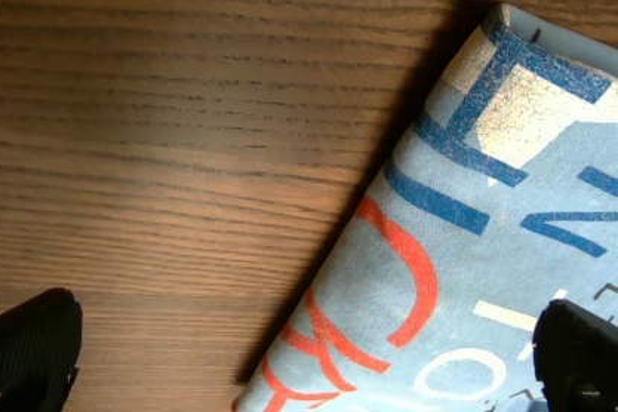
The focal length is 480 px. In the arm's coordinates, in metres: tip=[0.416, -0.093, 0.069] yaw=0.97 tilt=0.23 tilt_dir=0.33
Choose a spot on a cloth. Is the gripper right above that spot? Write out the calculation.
Cloth: at (578, 184)
Going straight down, the gripper lands at: (266, 121)
Offset right in the picture ≈ 0.091 m
Offset up in the picture ≈ -0.008 m
Picture right, in the arm's axes = (cos(yaw), sin(yaw)) = (cos(0.97), sin(0.97)) = (0.565, 0.825)
Picture up, in the arm's axes = (-sin(yaw), cos(yaw)) = (-0.825, 0.565)
Move = offset right * picture right + offset up * picture up = 0.091 * (0.565, 0.825) + (-0.008) * (-0.825, 0.565) = (0.058, 0.071) m
New position = tip + move = (0.416, -0.093) + (0.058, 0.071) = (0.474, -0.022) m
Length of the move = sqrt(0.058^2 + 0.071^2) = 0.092 m
Lined up (within 0.02 m)? 0.092 >= 0.02, so no
